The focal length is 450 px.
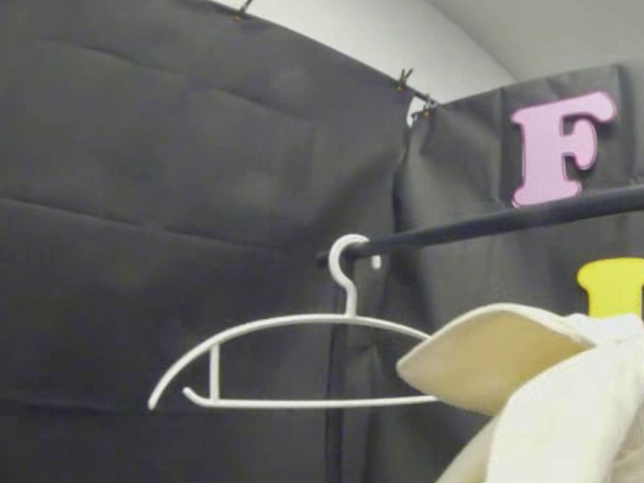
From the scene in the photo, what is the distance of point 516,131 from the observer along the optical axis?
3.540 ft

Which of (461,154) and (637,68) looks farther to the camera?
(461,154)

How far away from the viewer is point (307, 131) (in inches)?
48.27

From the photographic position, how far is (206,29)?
1.10 metres

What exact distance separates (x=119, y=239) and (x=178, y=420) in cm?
42.9

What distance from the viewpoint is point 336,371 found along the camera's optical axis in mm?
489

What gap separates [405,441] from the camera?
3.047 ft

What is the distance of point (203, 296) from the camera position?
37.03 inches

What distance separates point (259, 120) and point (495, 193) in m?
0.67

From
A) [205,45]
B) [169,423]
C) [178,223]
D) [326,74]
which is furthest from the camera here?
[326,74]

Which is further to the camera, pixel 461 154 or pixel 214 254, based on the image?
pixel 461 154

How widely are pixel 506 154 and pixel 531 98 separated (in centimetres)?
21.6

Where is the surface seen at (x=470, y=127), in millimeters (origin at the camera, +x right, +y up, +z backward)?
(418, 396, -1216)

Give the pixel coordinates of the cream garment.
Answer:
(555, 452)

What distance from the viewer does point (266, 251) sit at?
1055 mm

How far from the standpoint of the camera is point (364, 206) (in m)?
1.25

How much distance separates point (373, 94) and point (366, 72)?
0.10m

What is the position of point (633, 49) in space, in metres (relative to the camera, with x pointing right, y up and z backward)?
(1.752, 1.456, -1.961)
